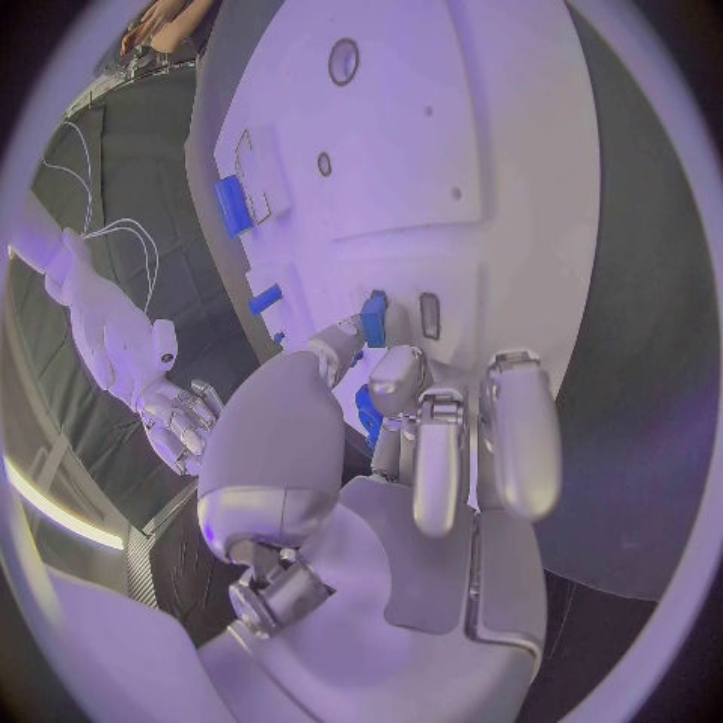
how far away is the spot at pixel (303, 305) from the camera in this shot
22cm or so.
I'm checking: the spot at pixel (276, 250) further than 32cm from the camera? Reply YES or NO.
NO
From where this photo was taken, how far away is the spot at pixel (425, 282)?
10cm, roughly.
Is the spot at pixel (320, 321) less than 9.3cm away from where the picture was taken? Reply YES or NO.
NO
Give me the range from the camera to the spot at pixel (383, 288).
Its depth is about 12cm.
